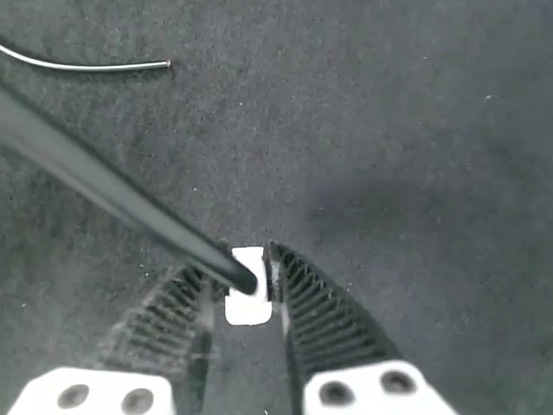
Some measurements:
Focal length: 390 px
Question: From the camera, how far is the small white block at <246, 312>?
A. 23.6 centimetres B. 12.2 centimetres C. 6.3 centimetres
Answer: B

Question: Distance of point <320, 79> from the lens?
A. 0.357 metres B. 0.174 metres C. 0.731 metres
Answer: B

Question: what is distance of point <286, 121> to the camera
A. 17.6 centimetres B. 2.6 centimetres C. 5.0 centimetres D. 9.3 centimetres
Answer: A

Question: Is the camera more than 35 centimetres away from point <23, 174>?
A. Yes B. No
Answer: B

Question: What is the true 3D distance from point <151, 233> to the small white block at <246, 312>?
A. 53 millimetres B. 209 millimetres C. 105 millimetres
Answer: A

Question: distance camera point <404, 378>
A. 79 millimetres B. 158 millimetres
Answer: A

